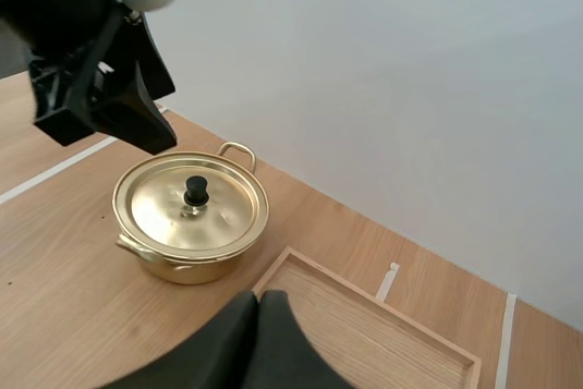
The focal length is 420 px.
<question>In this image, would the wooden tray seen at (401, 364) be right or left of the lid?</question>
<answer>right</answer>
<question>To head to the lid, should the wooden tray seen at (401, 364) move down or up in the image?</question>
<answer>up</answer>
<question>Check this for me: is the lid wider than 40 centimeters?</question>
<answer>no</answer>
